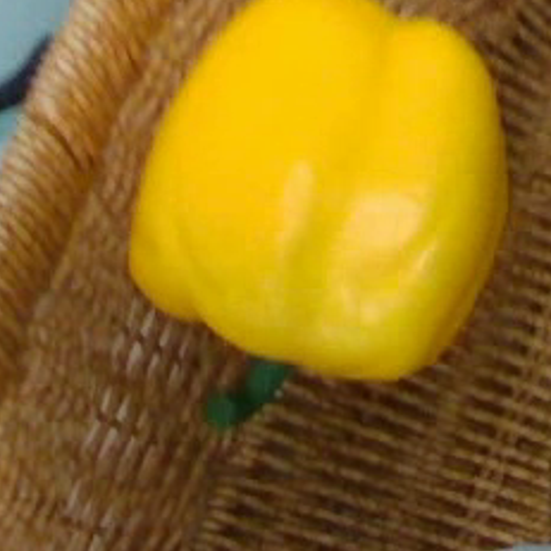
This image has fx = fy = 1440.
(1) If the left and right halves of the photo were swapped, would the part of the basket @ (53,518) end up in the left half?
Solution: no
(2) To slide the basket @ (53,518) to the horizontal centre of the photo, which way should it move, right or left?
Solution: right
